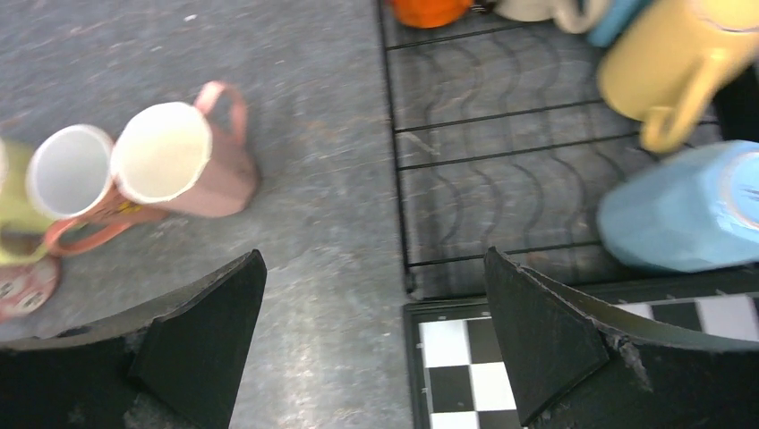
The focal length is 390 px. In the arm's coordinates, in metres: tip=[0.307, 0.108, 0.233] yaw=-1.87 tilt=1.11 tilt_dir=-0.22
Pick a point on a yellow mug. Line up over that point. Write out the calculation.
Yellow mug: at (686, 46)
Where the gripper would land: (413, 282)
Error right in the image ≈ 0.194 m
Error up in the image ≈ 0.151 m
Image right, in the arm's axes = (cos(yaw), sin(yaw)) = (cos(-1.87), sin(-1.87)) = (-0.295, -0.956)
Image up, in the arm's axes = (-sin(yaw), cos(yaw)) = (0.956, -0.295)
Move = error right × image right + error up × image up = 0.194 × (-0.295, -0.956) + 0.151 × (0.956, -0.295) = (0.087, -0.230) m
New position = tip + move = (0.307, 0.108) + (0.087, -0.230) = (0.394, -0.122) m
Distance to move = √(0.087² + (-0.230)²) = 0.246 m
Lined up to begin with (within 0.02 m)? 0.246 ≥ 0.02, so no
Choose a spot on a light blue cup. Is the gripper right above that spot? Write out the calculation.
Light blue cup: at (678, 216)
Where the gripper would land: (413, 282)
Error right in the image ≈ 0.170 m
Error up in the image ≈ 0.033 m
Image right, in the arm's axes = (cos(yaw), sin(yaw)) = (cos(-1.87), sin(-1.87)) = (-0.295, -0.956)
Image up, in the arm's axes = (-sin(yaw), cos(yaw)) = (0.956, -0.295)
Move = error right × image right + error up × image up = 0.170 × (-0.295, -0.956) + 0.033 × (0.956, -0.295) = (-0.019, -0.172) m
New position = tip + move = (0.307, 0.108) + (-0.019, -0.172) = (0.288, -0.064) m
Distance to move = √((-0.019)² + (-0.172)²) = 0.173 m
Lined up (within 0.02 m)? 0.173 ≥ 0.02, so no
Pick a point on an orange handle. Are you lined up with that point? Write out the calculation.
Orange handle: at (70, 249)
Where the gripper would land: (413, 282)
Error right in the image ≈ -0.316 m
Error up in the image ≈ 0.030 m
Image right, in the arm's axes = (cos(yaw), sin(yaw)) = (cos(-1.87), sin(-1.87)) = (-0.295, -0.956)
Image up, in the arm's axes = (-sin(yaw), cos(yaw)) = (0.956, -0.295)
Move = error right × image right + error up × image up = -0.316 × (-0.295, -0.956) + 0.030 × (0.956, -0.295) = (0.122, 0.293) m
New position = tip + move = (0.307, 0.108) + (0.122, 0.293) = (0.429, 0.401) m
Distance to move = √(0.122² + 0.293²) = 0.317 m
Lined up (within 0.02 m)? 0.317 ≥ 0.02, so no
